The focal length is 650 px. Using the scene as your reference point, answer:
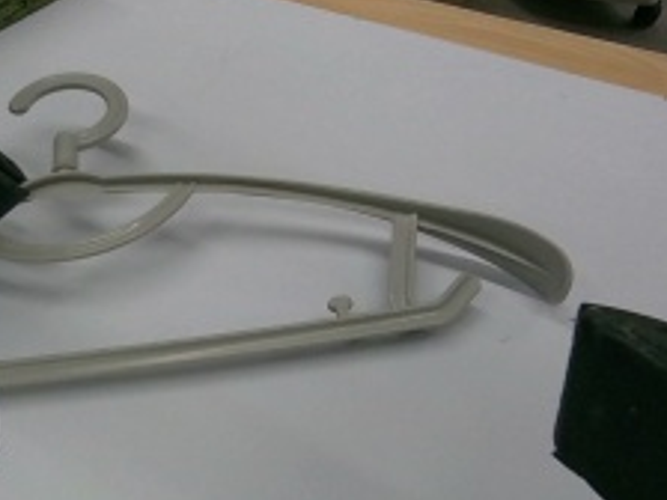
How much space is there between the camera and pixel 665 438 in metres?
0.085

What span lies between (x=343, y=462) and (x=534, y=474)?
66 mm

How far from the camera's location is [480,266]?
30.8cm

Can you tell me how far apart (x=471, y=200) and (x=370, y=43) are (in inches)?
6.52

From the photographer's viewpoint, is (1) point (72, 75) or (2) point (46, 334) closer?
(2) point (46, 334)

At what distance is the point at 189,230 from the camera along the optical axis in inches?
12.26

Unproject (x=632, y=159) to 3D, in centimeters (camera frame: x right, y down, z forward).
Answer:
(15.2, -4.6, 37.2)

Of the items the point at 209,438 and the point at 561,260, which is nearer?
the point at 209,438

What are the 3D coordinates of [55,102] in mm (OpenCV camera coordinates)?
(-174, -93, 388)

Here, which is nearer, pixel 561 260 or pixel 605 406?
pixel 605 406

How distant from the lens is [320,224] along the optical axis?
321 millimetres

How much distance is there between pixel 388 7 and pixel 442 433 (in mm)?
374

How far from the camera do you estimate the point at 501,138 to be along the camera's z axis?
379 millimetres

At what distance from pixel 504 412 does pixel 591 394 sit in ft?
0.540

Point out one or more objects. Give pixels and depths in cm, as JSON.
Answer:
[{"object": "hook", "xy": [114, 111], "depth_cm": 36.5}]

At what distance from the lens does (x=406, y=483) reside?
22.9 cm

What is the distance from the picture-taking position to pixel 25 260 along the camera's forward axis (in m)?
0.283

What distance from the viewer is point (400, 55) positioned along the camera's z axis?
1.448 feet
